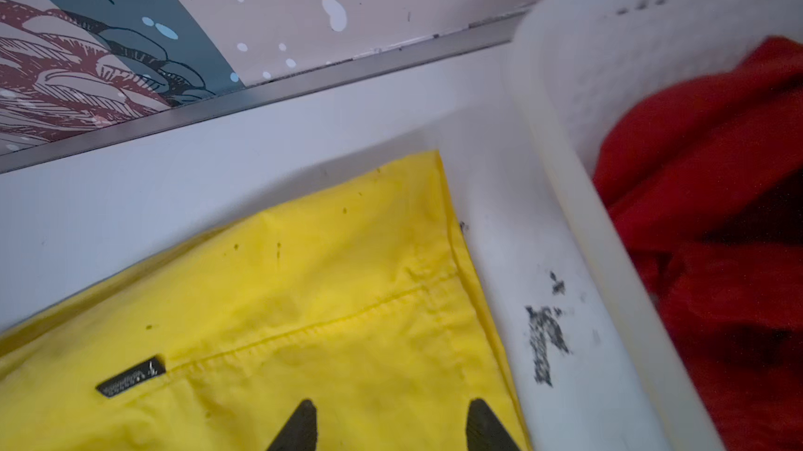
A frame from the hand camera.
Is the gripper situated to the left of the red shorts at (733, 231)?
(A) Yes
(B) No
(A)
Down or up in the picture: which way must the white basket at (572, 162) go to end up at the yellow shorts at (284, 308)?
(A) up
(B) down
(B)
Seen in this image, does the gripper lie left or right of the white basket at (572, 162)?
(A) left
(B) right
(A)
